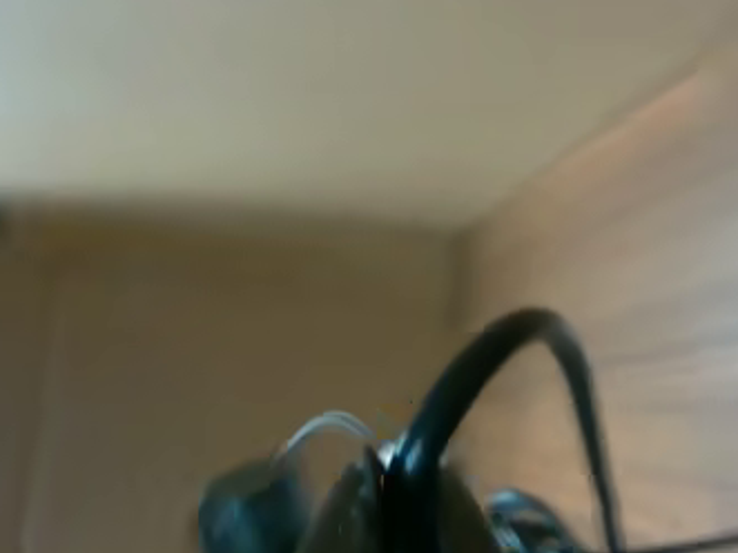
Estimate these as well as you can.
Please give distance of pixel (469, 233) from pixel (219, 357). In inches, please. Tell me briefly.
Measured in 3D, the distance from pixel (469, 233) to pixel (219, 357) is 16.9 inches.
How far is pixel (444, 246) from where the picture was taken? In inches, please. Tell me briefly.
The depth of pixel (444, 246) is 47.1 inches.
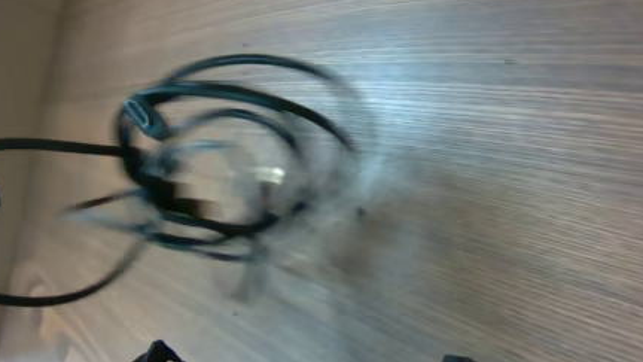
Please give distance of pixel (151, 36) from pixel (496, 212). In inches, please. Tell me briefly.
Measured in 3D, the distance from pixel (151, 36) to pixel (496, 212) is 19.8 inches.
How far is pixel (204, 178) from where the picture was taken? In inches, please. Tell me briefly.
The depth of pixel (204, 178) is 19.1 inches.
